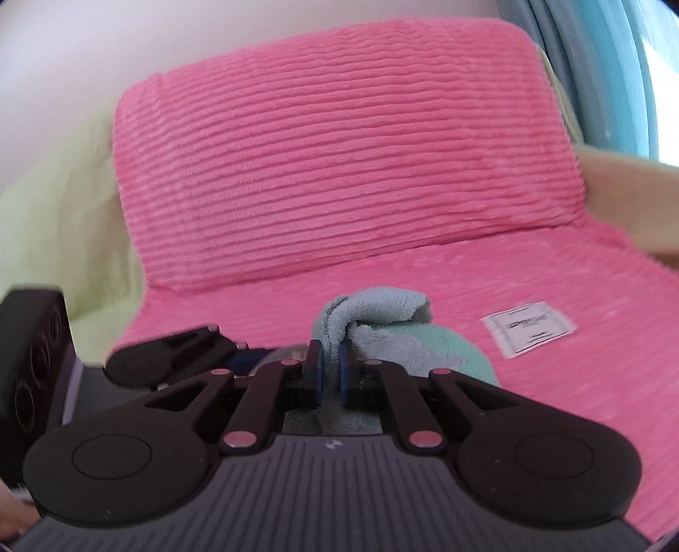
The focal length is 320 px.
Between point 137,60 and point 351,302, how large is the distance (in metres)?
0.752

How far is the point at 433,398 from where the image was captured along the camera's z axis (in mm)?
80

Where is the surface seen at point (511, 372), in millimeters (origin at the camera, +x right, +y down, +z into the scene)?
(139, 78, 215)

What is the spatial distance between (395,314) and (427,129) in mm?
384

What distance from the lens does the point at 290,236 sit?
1.536 ft

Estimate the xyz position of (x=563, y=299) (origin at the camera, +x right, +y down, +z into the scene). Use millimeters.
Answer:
(246, 28, 277)

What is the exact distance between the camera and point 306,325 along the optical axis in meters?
0.350

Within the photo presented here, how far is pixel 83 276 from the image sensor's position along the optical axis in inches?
21.43

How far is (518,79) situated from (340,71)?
31.9 centimetres

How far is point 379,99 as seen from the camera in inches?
16.53

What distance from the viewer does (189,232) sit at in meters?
0.467

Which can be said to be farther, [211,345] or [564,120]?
[564,120]

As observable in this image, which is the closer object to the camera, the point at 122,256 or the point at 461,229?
the point at 461,229

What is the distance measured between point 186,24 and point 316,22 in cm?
29.1

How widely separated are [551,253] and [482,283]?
0.466 ft

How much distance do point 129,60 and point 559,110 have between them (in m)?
0.914

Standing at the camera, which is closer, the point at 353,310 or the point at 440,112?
the point at 353,310

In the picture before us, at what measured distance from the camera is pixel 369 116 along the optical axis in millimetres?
426

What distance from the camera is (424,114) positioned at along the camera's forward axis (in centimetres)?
42.5

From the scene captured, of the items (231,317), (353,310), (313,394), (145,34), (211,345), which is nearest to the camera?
(313,394)

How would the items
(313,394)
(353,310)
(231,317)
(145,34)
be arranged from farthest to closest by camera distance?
(145,34)
(231,317)
(353,310)
(313,394)

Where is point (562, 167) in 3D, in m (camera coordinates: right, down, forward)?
(0.409, -0.193, 0.441)

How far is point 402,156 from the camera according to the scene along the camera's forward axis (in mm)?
438
